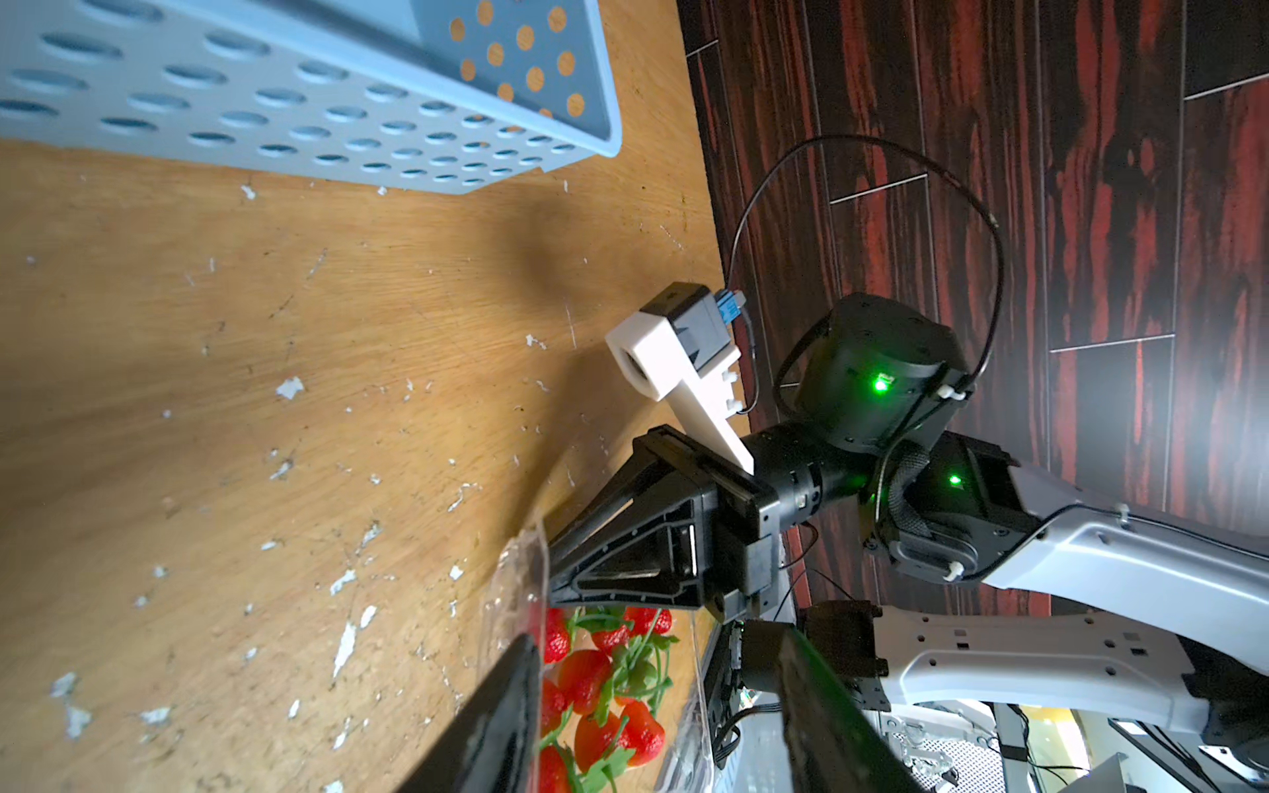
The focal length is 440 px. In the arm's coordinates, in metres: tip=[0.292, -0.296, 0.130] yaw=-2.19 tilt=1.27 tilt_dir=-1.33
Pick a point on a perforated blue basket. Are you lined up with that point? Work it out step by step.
Perforated blue basket: at (420, 94)
Going straight down, the gripper lands at: (311, 622)
Gap right in the image ~ -0.048 m (measured in the arm's xy plane; from this camera angle, the point appears right of the landing spot)
Gap up in the image ~ 0.119 m
Image right, in the arm's axes = (cos(yaw), sin(yaw)) = (cos(-2.19), sin(-2.19)) = (-0.580, -0.814)
Image up, in the arm's axes = (-sin(yaw), cos(yaw)) = (0.814, -0.580)
Move = gap right * image right + gap up * image up = -0.048 * (-0.580, -0.814) + 0.119 * (0.814, -0.580) = (0.125, -0.030) m
New position = tip + move = (0.292, -0.296) + (0.125, -0.030) = (0.417, -0.326) m
Length of the move = sqrt(0.125**2 + (-0.030)**2) = 0.129 m
Lined up (within 0.02 m)? 0.129 >= 0.02, so no
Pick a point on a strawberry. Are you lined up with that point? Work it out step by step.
Strawberry: at (588, 667)
Going straight down, the gripper lands at: (311, 622)
Gap right in the image ~ 0.114 m
Gap up in the image ~ -0.028 m
Image right, in the arm's axes = (cos(yaw), sin(yaw)) = (cos(-2.19), sin(-2.19)) = (-0.580, -0.814)
Image up, in the arm's axes = (-sin(yaw), cos(yaw)) = (0.814, -0.580)
Move = gap right * image right + gap up * image up = 0.114 * (-0.580, -0.814) + (-0.028) * (0.814, -0.580) = (-0.089, -0.077) m
New position = tip + move = (0.292, -0.296) + (-0.089, -0.077) = (0.203, -0.373) m
Length of the move = sqrt((-0.089)**2 + (-0.077)**2) = 0.118 m
Lined up (within 0.02 m)? 0.118 >= 0.02, so no
